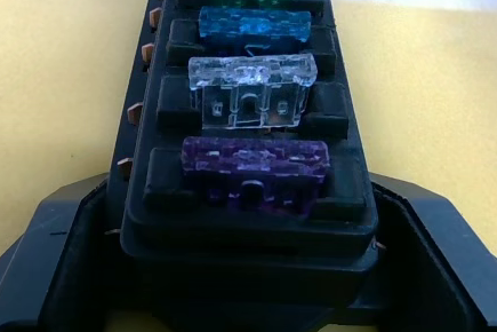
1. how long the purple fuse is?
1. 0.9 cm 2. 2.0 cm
2.
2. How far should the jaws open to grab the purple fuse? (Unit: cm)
1.0 cm
